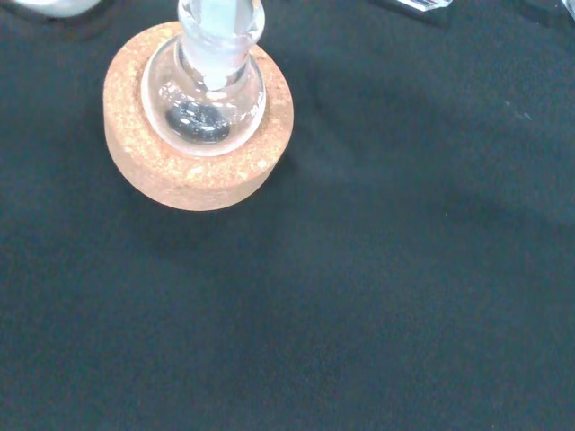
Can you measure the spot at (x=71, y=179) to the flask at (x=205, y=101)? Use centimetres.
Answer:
approx. 6.8 centimetres
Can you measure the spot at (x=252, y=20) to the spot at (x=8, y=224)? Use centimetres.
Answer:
approx. 12.4 centimetres
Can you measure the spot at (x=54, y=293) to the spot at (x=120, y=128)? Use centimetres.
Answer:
approx. 6.9 centimetres
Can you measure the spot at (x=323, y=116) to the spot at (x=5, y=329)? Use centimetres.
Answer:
approx. 16.9 centimetres
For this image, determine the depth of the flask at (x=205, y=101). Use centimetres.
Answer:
approx. 21.1 centimetres
